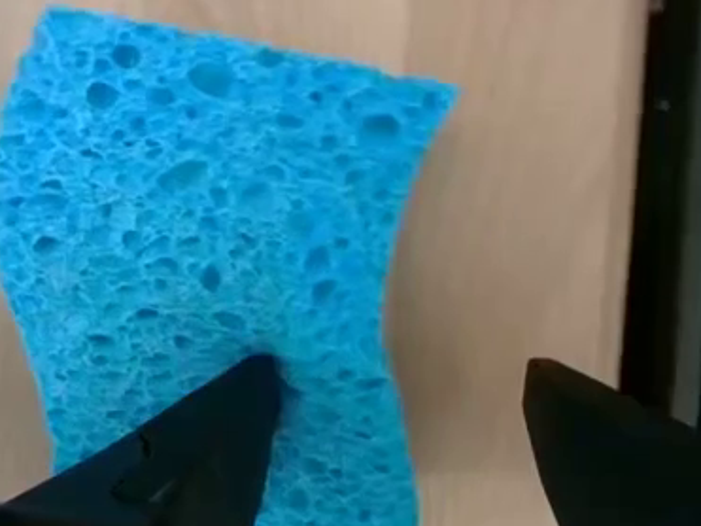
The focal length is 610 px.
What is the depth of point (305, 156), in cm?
9.2
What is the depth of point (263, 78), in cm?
9.1
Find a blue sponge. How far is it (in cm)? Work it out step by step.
Position in the image: (206, 156)
Opposite edges: (8, 297), (379, 328)
Apparent size = √((379 - 8)² + (328 - 297)²) = 372 px
Real size ≈ 5.6 cm
Depth = focal length × real size / apparent size = 610 × 5.6 / 372 = 9.2 cm
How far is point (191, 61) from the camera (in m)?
0.09
